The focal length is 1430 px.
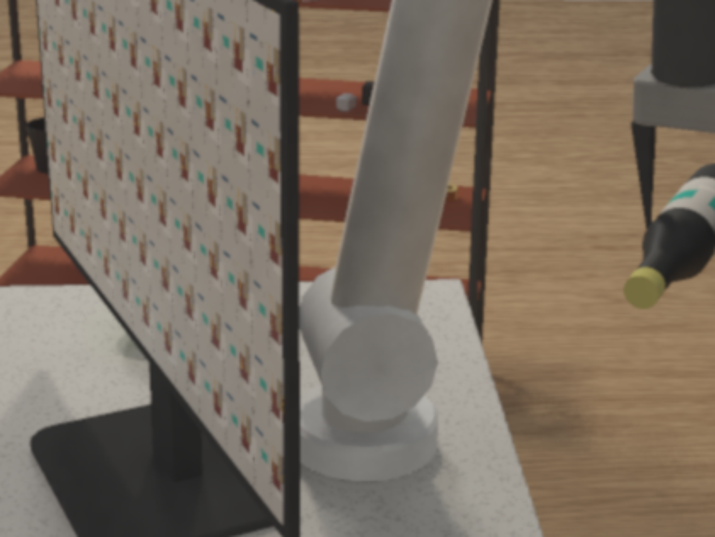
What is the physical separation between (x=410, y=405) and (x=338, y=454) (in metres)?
0.072

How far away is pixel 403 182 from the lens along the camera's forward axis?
113.3 centimetres

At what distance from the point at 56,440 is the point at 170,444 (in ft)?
0.417

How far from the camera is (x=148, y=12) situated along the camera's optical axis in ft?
3.318

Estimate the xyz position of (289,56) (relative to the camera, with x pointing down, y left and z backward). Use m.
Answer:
(-0.119, 0.038, -0.800)

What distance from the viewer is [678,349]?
2.891 metres

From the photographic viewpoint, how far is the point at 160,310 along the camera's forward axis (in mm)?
1107

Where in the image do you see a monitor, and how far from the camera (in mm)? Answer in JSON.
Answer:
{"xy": [172, 225], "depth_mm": 1043}

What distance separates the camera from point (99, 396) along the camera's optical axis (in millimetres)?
1342

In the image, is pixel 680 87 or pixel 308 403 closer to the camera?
pixel 680 87

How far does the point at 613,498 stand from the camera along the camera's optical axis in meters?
2.382

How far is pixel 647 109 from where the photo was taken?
1.190m

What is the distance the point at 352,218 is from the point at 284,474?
307 millimetres

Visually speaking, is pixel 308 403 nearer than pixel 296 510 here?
No

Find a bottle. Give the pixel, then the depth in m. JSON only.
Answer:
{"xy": [685, 235], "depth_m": 1.208}

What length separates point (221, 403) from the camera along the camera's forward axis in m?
1.007

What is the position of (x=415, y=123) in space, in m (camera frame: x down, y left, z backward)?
(-0.114, -0.045, -1.116)

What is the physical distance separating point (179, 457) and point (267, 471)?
0.839ft

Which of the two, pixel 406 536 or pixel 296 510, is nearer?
pixel 296 510
